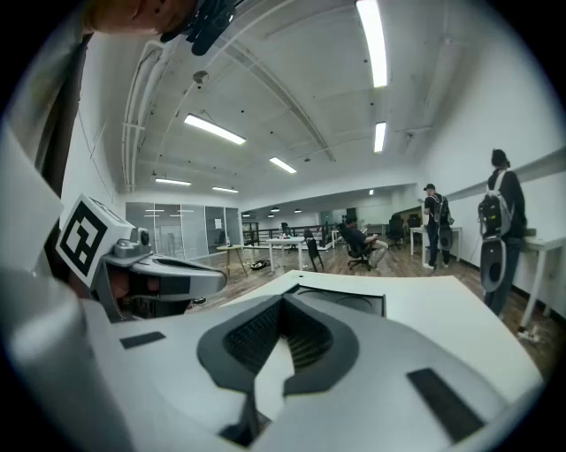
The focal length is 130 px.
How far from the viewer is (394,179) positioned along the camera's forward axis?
3338 mm

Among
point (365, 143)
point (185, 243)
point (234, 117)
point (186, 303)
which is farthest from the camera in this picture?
point (185, 243)

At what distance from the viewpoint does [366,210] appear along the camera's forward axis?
4608 millimetres

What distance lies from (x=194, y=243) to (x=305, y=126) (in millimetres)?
5301

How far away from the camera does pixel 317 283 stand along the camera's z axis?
0.541m

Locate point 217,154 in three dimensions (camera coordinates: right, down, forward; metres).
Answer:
(-2.009, -2.245, 3.497)

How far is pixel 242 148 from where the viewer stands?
3.414m

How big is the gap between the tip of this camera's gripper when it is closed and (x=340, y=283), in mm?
503

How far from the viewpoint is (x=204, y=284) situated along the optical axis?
0.126 meters

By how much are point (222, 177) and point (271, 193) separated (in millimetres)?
2140

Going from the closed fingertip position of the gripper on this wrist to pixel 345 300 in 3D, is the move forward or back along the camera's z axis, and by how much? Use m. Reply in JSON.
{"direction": "forward", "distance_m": 0.166}

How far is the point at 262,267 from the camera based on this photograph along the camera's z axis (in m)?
3.302

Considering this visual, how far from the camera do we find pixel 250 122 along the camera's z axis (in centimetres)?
246.8

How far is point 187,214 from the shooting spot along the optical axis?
4586 mm

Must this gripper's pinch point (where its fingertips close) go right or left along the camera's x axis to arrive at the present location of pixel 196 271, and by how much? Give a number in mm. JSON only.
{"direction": "left", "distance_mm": 90}

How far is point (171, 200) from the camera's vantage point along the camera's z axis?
4.076m

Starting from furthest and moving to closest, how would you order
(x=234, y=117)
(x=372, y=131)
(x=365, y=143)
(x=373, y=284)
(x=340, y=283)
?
(x=365, y=143), (x=372, y=131), (x=234, y=117), (x=340, y=283), (x=373, y=284)

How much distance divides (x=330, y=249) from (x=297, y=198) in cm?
230.9

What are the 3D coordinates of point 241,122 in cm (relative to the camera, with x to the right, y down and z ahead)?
(-94.4, -237.6, 242.9)

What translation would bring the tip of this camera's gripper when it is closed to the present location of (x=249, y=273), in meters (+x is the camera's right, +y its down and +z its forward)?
(-0.792, 0.978, 2.845)

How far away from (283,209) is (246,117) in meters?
3.801

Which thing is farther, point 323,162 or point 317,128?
point 323,162

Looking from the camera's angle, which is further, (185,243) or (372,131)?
(185,243)

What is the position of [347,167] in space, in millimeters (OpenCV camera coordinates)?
(2102, -2068, 4001)

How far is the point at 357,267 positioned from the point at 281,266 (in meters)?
1.828

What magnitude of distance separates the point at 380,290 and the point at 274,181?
17.620 ft

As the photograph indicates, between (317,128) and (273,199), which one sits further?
(273,199)
